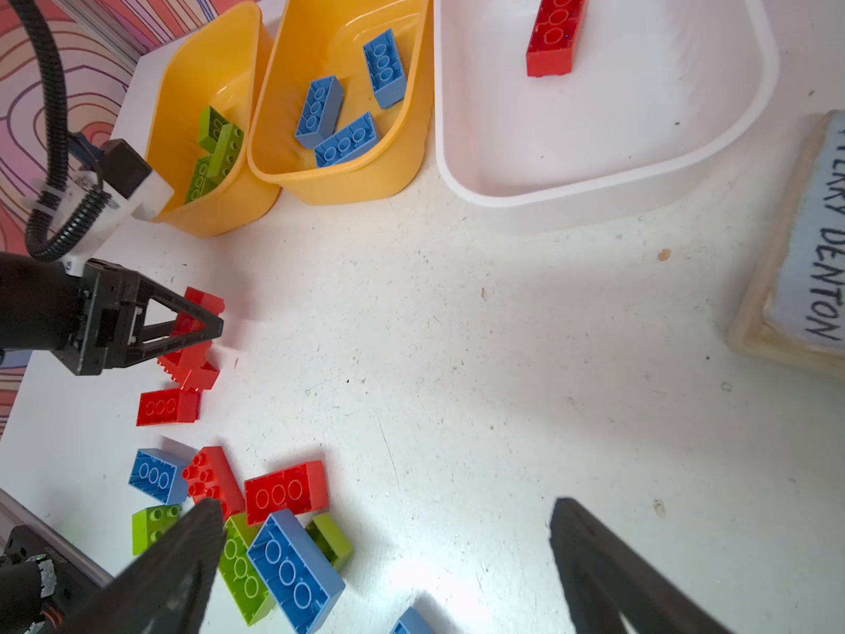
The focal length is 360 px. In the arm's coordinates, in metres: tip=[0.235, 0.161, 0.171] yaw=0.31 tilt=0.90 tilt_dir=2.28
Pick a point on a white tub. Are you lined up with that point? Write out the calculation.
White tub: at (587, 146)
Spot straight below the gripper: (489, 476)
Error right in the image ≈ 0.093 m
Error up in the image ≈ 0.204 m
Image right, in the arm's axes = (cos(yaw), sin(yaw)) = (cos(0.31), sin(0.31)) = (0.952, 0.305)
Image up, in the arm's axes = (-sin(yaw), cos(yaw)) = (-0.305, 0.952)
Move = error right × image right + error up × image up = 0.093 × (0.952, 0.305) + 0.204 × (-0.305, 0.952) = (0.026, 0.223) m
New position = tip + move = (0.235, 0.161) + (0.026, 0.223) = (0.261, 0.384) m
Distance to move = √(0.026² + 0.223²) = 0.225 m
Lined up (within 0.02 m)? 0.225 ≥ 0.02, so no
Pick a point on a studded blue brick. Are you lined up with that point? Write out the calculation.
Studded blue brick: at (302, 579)
Spot straight below the gripper: (489, 476)
Error right in the image ≈ -0.114 m
Error up in the image ≈ -0.056 m
Image right, in the arm's axes = (cos(yaw), sin(yaw)) = (cos(0.31), sin(0.31)) = (0.952, 0.305)
Image up, in the arm's axes = (-sin(yaw), cos(yaw)) = (-0.305, 0.952)
Move = error right × image right + error up × image up = -0.114 × (0.952, 0.305) + (-0.056) × (-0.305, 0.952) = (-0.091, -0.088) m
New position = tip + move = (0.235, 0.161) + (-0.091, -0.088) = (0.144, 0.073) m
Distance to move = √((-0.091)² + (-0.088)²) = 0.127 m
Lined up (within 0.02 m)? 0.127 ≥ 0.02, so no
